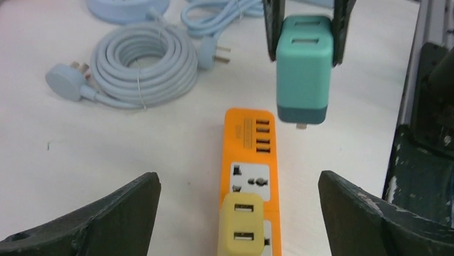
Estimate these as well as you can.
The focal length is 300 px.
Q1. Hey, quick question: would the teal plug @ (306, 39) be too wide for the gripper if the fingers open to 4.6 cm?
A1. No.

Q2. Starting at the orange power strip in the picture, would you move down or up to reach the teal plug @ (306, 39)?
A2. Up.

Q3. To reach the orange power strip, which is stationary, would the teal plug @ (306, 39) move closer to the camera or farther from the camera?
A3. Farther.

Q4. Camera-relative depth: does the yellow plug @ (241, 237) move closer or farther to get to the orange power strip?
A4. Farther.

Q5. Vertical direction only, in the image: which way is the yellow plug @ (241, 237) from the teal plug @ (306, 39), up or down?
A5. Down.

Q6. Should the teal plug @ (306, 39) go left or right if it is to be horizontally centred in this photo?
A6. Left.

